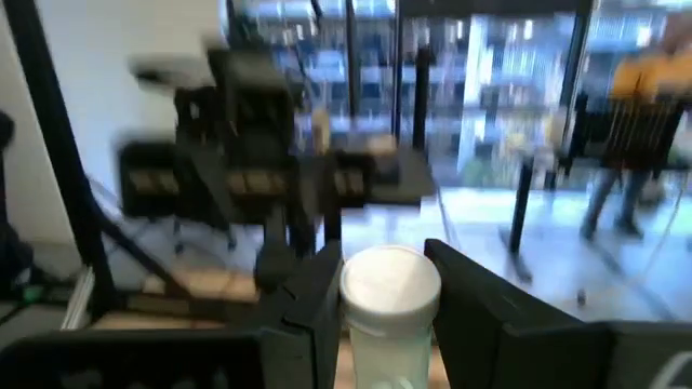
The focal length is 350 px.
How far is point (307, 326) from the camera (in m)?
0.058
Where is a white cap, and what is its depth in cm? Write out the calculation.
Location: (390, 286)
Endpoints: (390, 245), (390, 335)
Size in the image = 335 - 245 = 90 px
True size ≈ 2.5 cm
Depth = focal length · true size / size in the image = 350 · 2.5 / 90 = 9.7 cm
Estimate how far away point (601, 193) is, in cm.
284.1
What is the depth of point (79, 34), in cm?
252.3
